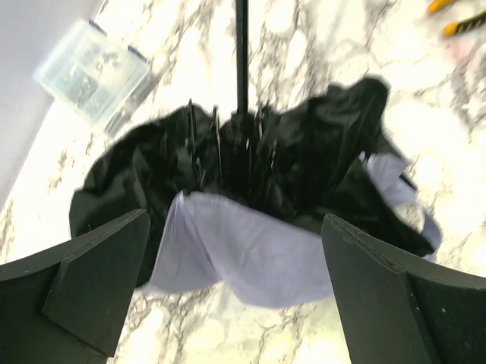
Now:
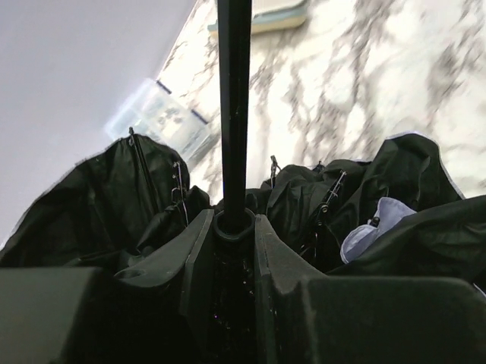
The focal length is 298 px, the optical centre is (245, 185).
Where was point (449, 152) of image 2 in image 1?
[385, 67]
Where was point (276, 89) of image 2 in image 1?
[217, 23]
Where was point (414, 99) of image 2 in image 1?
[353, 20]
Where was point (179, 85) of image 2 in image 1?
[117, 29]
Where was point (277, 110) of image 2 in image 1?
[219, 44]
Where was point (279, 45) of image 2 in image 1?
out of view
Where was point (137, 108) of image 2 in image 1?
[70, 53]
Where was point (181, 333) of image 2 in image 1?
on the gripper
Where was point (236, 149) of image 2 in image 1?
moved
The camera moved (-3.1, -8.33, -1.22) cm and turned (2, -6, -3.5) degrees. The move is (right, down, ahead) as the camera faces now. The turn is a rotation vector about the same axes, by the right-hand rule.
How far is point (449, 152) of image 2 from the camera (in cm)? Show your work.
In image 1: (385, 67)
Lens distortion: small
Corrected for the turn = (385, 67) rotated by (-2, 6, 3.5) degrees = (430, 82)
Shift in y = 82 - 152 = -70 px
Pixels from centre = 82 - 185 = -103 px
Depth = (focal length * move down - pixels from centre * move ahead) / shift = (298 * (-8.33) - (-103) * (-1.22)) / (-70) = (-2482.34 - 125.66) / (-70) = -2608 / (-70) = 37.3 cm
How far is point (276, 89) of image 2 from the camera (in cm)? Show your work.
In image 1: (217, 23)
Lens distortion: small
Corrected for the turn = (217, 23) rotated by (-2, 6, 3.5) degrees = (258, 36)
Shift in y = 36 - 89 = -53 px
Pixels from centre = 36 - 185 = -149 px
Depth = (focal length * move down - pixels from centre * move ahead) / shift = (298 * (-8.33) - (-149) * (-1.22)) / (-53) = (-2482.34 - 181.78) / (-53) = -2664.12 / (-53) = 50.3 cm
